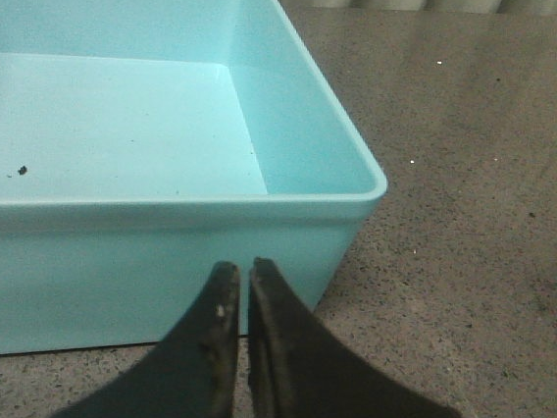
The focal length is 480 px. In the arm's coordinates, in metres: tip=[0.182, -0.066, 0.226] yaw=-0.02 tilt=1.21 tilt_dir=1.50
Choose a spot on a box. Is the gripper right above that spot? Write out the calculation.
Box: at (126, 250)
Spot straight below the gripper: below the picture
Offset right in the picture: about -0.035 m
Offset up in the picture: about 0.053 m
Picture right, in the arm's axes = (cos(yaw), sin(yaw)) = (cos(-0.02), sin(-0.02)) = (1.000, -0.020)
Picture up, in the arm's axes = (-sin(yaw), cos(yaw)) = (0.020, 1.000)
Move = offset right * picture right + offset up * picture up = -0.035 * (1.000, -0.020) + 0.053 * (0.020, 1.000) = (-0.034, 0.054) m
New position = tip + move = (0.182, -0.066) + (-0.034, 0.054) = (0.148, -0.012) m
Length of the move = sqrt((-0.034)^2 + 0.054^2) = 0.064 m
Lined up (within 0.02 m)? 0.064 >= 0.02, so no
